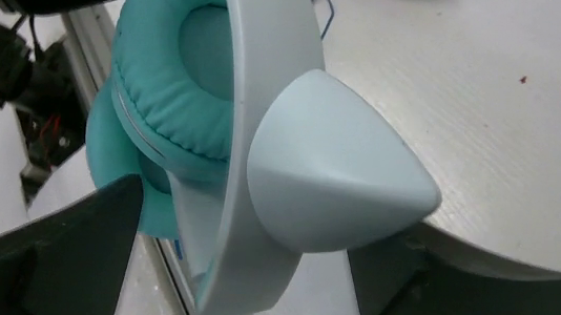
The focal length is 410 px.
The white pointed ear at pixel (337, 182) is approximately 4 centimetres in width.
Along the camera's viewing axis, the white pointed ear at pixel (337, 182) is 9 centimetres out.
